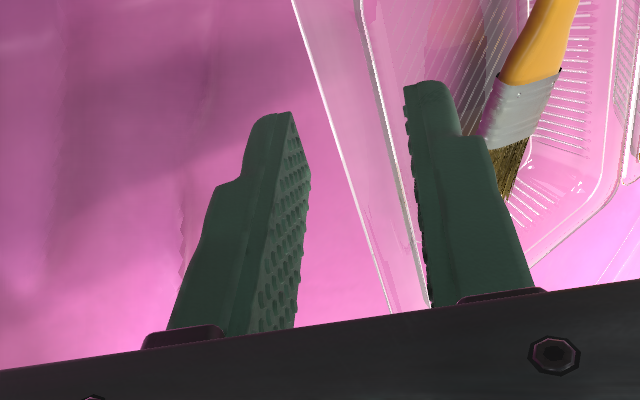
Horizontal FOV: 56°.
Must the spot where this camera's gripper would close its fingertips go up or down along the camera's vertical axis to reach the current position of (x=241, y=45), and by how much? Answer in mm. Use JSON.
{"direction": "up", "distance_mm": 24}

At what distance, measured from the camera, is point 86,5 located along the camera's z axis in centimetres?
13.2

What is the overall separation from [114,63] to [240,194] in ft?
0.169

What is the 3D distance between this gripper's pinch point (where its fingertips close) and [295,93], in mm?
35

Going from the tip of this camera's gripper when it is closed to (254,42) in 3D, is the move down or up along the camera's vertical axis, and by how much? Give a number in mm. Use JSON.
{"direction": "up", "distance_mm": 25}

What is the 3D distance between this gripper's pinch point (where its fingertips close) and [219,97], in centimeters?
4.0

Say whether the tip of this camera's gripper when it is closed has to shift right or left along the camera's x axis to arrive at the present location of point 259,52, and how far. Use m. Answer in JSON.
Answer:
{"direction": "left", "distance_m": 0.025}

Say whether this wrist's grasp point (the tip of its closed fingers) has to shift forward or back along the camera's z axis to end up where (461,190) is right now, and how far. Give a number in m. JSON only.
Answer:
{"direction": "back", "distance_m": 0.049}

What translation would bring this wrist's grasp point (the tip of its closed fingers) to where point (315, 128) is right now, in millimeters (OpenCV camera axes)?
(-10, -6, 39)

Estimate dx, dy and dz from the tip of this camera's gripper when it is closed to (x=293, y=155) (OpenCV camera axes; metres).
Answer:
(-0.015, 0.007, -0.011)

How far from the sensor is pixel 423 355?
2.41 inches

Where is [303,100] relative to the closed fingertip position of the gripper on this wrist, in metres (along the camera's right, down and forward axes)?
(-0.014, -0.013, 0.031)

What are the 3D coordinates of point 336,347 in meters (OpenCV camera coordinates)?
(0.002, 0.016, 0.065)

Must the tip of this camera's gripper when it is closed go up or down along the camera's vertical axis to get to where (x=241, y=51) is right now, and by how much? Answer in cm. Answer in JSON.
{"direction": "up", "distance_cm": 2.3}

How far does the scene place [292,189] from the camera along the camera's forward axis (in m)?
0.135

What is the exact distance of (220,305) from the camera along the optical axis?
0.094 metres

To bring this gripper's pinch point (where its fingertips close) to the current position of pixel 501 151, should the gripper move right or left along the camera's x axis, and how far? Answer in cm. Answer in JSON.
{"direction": "right", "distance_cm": 5.9}

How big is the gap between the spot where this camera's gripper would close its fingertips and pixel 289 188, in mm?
30

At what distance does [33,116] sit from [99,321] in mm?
71

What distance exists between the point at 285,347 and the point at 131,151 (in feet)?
0.345
